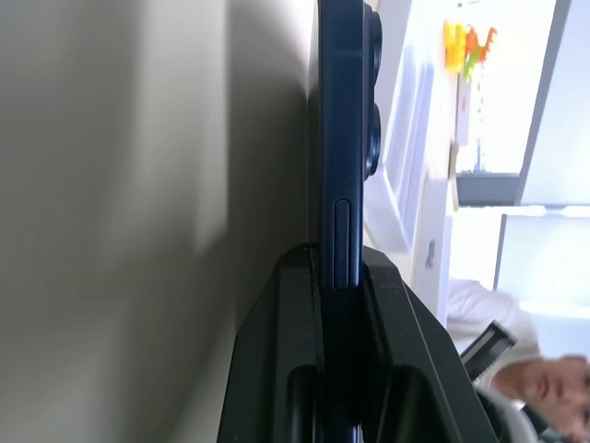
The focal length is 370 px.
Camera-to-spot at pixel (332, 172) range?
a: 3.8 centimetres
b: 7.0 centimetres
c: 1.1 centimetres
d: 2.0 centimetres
b
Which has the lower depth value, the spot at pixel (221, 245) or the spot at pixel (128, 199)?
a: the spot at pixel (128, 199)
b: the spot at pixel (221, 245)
a
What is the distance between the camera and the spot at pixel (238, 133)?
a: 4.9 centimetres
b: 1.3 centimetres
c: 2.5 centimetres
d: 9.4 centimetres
d
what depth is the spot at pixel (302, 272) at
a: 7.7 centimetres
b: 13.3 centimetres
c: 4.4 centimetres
a
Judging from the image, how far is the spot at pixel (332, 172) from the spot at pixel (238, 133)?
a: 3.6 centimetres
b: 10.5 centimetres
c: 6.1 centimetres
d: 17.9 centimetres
a
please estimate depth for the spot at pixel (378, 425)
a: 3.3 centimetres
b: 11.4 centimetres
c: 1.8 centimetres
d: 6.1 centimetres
d
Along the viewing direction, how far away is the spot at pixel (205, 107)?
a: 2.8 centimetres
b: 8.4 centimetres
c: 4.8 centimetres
b
